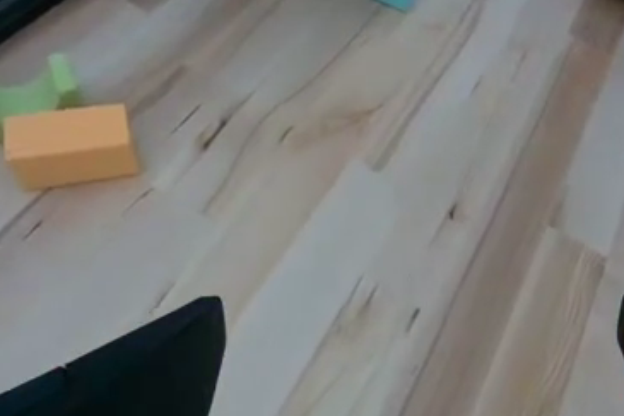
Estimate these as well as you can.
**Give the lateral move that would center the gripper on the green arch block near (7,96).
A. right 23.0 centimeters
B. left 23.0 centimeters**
B

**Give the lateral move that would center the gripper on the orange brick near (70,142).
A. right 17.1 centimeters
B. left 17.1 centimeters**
B

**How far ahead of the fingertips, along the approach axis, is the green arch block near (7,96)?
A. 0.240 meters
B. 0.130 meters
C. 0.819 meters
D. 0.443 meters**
A

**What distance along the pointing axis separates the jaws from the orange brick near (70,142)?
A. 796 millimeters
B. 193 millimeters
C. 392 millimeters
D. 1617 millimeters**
B

